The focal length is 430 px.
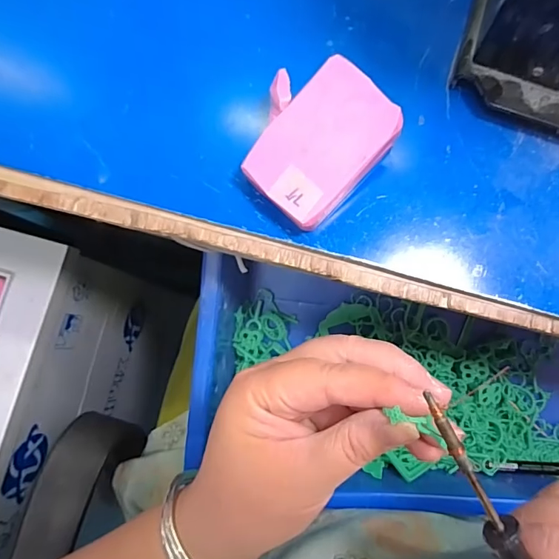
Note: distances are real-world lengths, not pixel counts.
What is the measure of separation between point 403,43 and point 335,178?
96 mm

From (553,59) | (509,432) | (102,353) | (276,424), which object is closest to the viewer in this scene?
(276,424)

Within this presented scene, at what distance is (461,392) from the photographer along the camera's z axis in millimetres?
337

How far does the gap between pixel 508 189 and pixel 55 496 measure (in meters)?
0.410

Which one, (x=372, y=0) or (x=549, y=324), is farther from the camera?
(x=372, y=0)

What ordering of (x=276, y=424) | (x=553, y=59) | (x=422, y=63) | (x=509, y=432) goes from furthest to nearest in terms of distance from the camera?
(x=509, y=432) > (x=422, y=63) > (x=553, y=59) > (x=276, y=424)

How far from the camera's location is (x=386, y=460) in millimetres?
329

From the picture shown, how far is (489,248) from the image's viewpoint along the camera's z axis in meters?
0.219

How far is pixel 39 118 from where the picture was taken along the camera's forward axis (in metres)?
0.247

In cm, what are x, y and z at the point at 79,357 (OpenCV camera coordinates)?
(-19.0, 8.0, 47.0)

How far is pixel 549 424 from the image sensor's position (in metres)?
0.335

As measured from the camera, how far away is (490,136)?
9.02 inches

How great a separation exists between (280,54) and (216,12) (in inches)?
1.54

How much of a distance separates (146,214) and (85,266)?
0.758 feet

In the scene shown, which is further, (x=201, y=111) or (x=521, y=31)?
(x=201, y=111)

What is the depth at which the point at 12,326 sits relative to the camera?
1.304 feet

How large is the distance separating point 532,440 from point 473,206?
244 millimetres

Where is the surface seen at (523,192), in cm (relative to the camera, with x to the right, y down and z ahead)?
(13.5, -4.8, 22.2)

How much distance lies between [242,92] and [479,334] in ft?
0.852

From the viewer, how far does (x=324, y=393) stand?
16.4 centimetres

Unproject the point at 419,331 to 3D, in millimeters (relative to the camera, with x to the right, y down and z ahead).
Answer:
(119, 44, 346)

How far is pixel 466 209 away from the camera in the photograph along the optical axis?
0.224 meters
